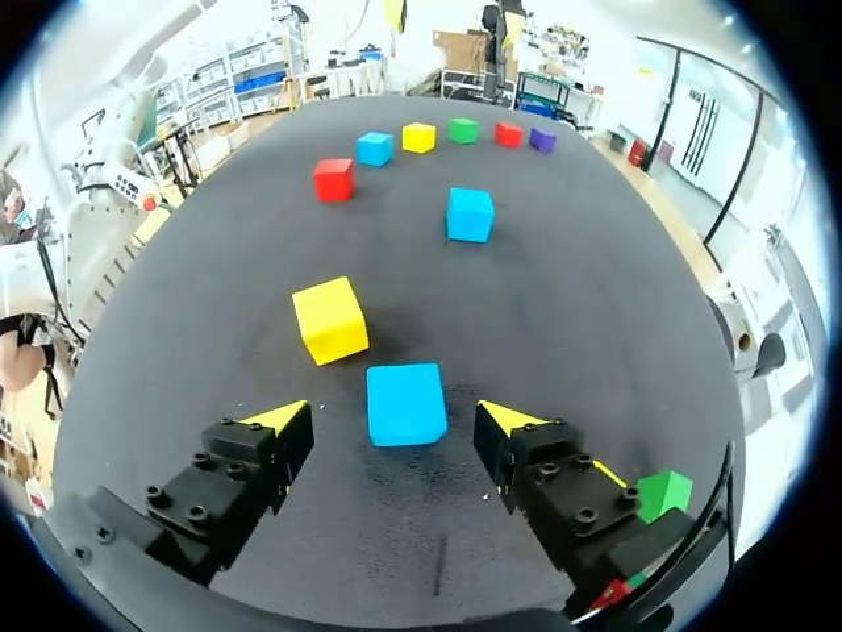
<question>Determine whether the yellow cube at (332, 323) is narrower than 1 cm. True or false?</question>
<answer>False.</answer>
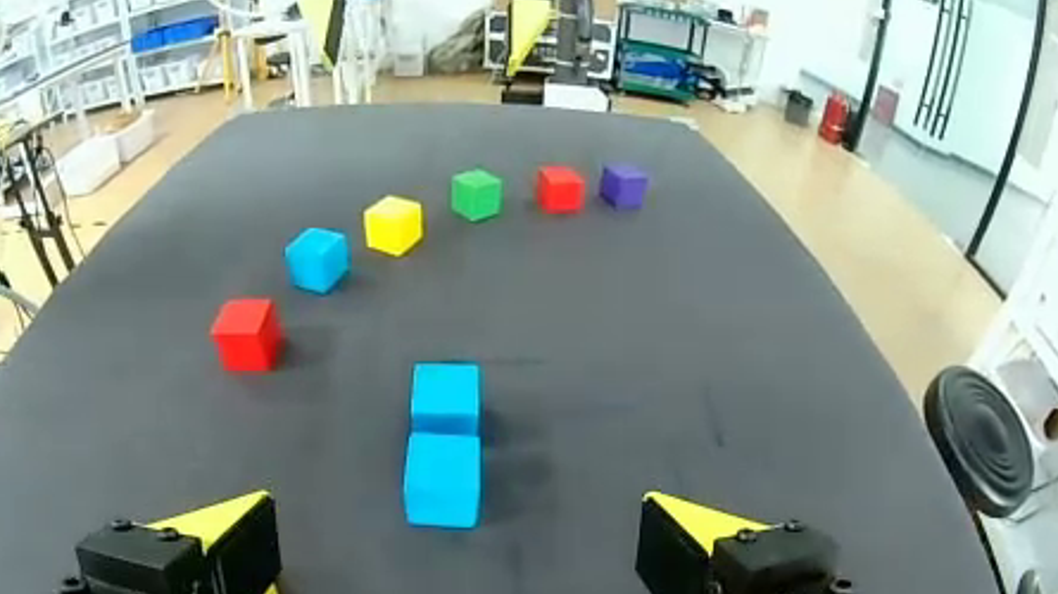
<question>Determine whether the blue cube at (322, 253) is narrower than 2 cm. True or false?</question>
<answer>False.</answer>
